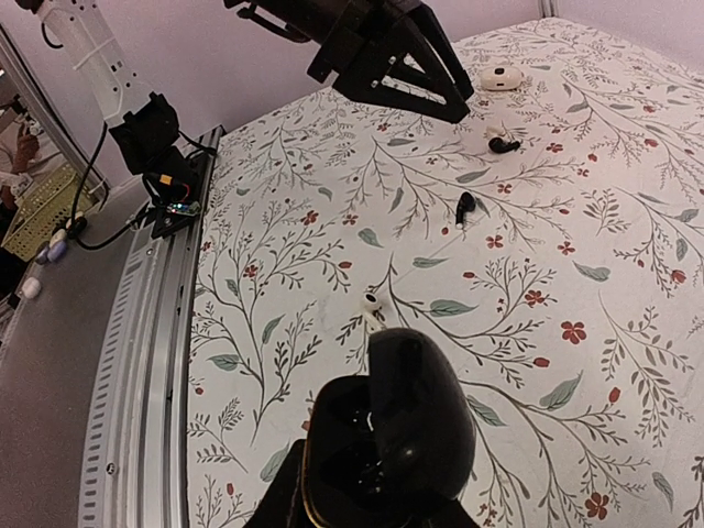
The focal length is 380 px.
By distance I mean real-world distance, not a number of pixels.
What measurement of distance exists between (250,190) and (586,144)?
1.242 feet

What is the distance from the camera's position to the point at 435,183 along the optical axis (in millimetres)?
335

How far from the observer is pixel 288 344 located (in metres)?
0.27

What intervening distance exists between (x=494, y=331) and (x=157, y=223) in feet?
1.45

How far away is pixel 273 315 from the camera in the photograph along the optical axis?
0.29 m

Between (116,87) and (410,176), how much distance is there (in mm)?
367

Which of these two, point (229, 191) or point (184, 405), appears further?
point (229, 191)

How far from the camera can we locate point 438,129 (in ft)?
1.29

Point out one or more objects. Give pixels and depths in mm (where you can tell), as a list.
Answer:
- black charging case (396, 418)
- white earbud (374, 305): 259 mm

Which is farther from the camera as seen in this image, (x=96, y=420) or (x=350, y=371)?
(x=96, y=420)

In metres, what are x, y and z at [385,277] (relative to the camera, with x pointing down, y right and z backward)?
(0.012, 0.024, -0.280)

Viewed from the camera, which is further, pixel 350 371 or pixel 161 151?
pixel 161 151

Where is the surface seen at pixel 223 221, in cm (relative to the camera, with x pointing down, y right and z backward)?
(-4.6, -15.1, -41.9)

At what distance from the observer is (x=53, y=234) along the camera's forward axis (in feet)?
2.16

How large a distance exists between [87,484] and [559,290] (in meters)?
0.41

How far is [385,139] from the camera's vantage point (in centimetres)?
41.6

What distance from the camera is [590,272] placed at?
221 millimetres

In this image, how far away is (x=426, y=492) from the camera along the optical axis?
61mm
